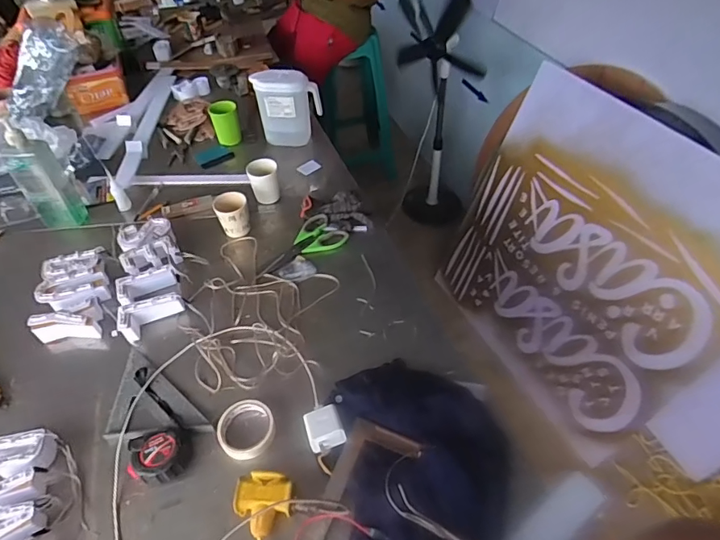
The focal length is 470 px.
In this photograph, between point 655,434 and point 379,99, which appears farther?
point 379,99

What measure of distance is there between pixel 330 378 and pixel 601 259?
0.951m

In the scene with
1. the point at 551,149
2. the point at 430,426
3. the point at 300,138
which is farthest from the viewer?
the point at 551,149

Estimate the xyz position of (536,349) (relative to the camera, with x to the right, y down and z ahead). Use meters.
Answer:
(0.586, 0.264, 1.550)

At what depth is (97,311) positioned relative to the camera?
0.921m

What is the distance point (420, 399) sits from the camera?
767 millimetres

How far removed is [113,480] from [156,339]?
0.259 m

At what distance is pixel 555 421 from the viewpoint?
5.190 ft

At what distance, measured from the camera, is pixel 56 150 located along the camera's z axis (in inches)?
48.49

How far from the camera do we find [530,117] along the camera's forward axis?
1.643 m

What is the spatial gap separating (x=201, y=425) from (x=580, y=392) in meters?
1.191

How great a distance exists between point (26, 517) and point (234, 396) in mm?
321

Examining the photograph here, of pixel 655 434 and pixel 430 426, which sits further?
pixel 655 434

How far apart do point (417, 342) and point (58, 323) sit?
2.264 feet

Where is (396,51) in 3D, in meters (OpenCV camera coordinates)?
(0.159, -0.957, 2.051)

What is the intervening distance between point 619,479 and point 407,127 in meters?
1.656

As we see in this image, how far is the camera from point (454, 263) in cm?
195.8

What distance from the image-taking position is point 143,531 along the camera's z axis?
680 millimetres

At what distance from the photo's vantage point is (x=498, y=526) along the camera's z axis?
0.653 metres

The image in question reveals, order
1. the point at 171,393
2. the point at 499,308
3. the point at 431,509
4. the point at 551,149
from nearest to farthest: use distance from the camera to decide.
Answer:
1. the point at 431,509
2. the point at 171,393
3. the point at 551,149
4. the point at 499,308

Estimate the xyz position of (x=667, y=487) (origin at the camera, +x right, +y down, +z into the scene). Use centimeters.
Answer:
(89.2, 63.1, 135.6)

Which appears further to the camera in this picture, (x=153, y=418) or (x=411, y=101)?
(x=411, y=101)

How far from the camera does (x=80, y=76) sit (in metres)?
1.486
